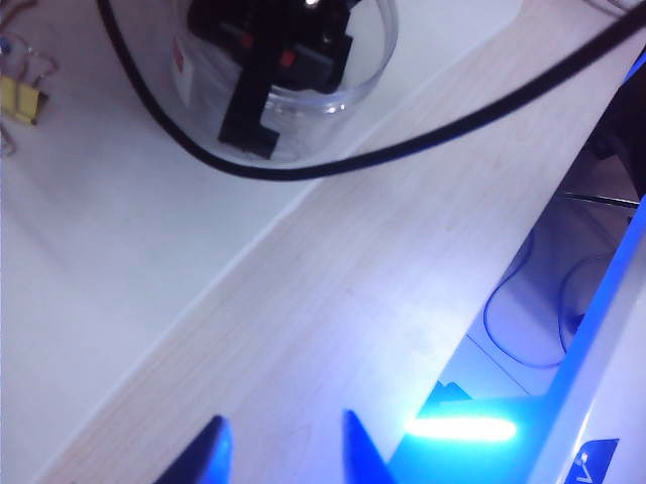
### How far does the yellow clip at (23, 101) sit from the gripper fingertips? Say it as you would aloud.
One hundred ninety-seven millimetres.

